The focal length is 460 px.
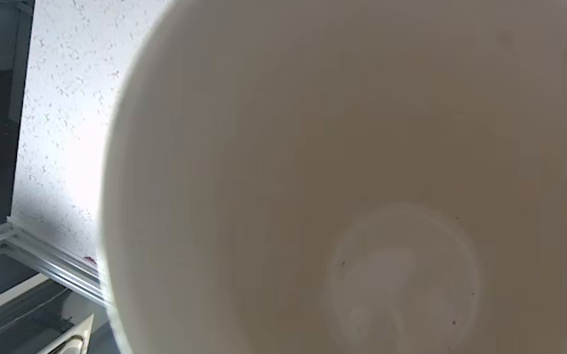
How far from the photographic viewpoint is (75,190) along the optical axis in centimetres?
85.1

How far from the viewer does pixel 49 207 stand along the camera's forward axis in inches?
34.73

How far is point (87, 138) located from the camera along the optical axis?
2.667 feet

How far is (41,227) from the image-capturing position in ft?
2.960

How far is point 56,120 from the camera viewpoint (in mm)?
827

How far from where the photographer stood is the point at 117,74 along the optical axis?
76.3 centimetres

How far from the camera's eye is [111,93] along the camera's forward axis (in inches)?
30.54

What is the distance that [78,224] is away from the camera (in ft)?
2.851
